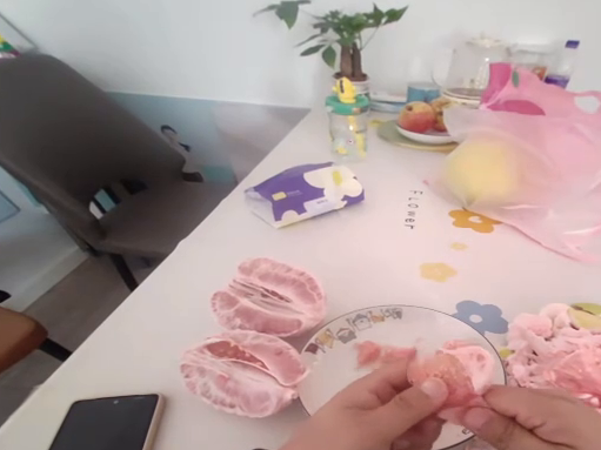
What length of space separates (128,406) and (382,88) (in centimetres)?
121.4

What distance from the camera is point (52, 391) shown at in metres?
0.38

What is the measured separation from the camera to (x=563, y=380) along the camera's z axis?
0.820ft

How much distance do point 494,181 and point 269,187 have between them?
0.34 m

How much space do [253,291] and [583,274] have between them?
17.68 inches

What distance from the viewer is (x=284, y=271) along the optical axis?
16.21 inches

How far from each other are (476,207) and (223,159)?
1194 mm

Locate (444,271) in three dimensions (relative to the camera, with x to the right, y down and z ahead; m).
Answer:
(0.199, 0.079, 0.487)

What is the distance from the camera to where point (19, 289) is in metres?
1.56

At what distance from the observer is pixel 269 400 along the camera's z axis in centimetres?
28.2

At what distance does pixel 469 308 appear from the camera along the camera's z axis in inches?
16.30

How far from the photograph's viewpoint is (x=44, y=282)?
1663 millimetres

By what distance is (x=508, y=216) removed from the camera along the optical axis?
0.52 metres

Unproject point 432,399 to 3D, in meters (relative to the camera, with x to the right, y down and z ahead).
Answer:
(0.073, 0.132, 0.178)

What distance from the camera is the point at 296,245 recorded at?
582 millimetres

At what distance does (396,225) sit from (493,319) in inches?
10.78

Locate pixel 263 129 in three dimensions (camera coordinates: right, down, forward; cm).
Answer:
(-9.7, -38.4, 139.1)
